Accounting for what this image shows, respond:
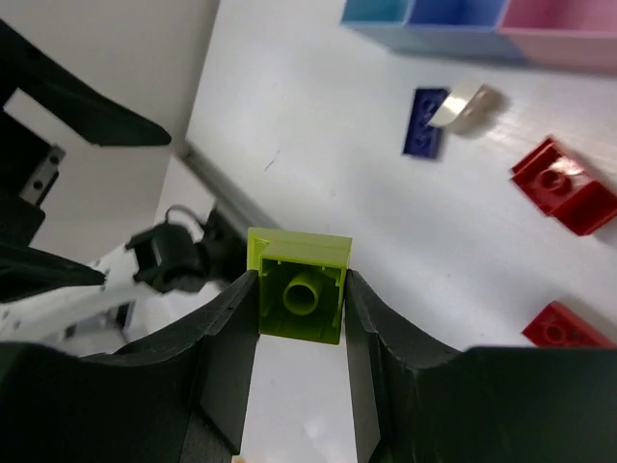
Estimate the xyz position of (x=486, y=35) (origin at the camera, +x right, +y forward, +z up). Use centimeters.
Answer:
(11.6, 25.6, 13.2)

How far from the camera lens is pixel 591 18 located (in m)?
0.264

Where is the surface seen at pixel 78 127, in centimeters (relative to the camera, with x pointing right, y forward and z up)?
(-15.1, 23.7, 6.4)

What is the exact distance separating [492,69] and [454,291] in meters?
0.193

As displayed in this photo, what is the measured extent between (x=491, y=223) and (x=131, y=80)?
59.8cm

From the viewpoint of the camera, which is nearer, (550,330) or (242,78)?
(550,330)

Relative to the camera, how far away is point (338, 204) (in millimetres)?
438

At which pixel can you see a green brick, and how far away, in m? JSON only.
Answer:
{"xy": [300, 285], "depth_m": 0.144}

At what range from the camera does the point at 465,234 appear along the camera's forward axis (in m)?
0.333

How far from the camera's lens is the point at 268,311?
14.3cm

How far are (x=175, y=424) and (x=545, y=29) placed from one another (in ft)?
1.135

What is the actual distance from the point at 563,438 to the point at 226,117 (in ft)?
2.093

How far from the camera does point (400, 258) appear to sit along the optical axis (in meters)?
0.380

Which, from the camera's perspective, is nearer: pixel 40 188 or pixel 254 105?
pixel 40 188

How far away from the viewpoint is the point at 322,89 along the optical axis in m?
0.457

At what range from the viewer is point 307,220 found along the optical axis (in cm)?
47.7

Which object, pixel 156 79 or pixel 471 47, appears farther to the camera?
pixel 156 79

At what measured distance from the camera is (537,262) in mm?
291
